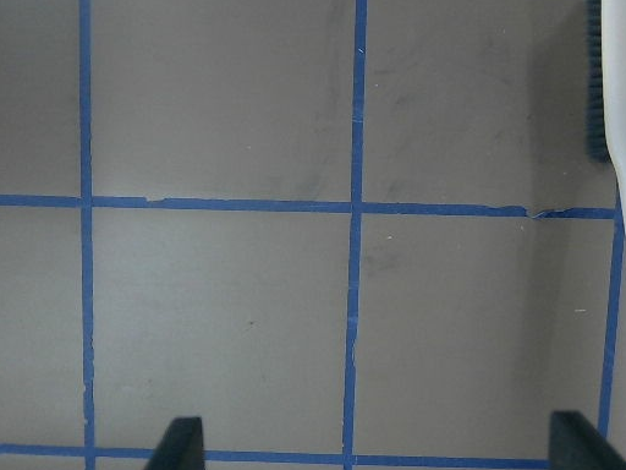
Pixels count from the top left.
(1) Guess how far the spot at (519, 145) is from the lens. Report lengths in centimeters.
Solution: around 49.5 centimeters
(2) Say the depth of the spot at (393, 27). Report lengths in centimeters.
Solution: around 48.7 centimeters
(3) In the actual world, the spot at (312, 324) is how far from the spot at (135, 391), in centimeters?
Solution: around 17.9 centimeters
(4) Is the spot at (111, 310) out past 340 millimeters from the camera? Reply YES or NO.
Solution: YES
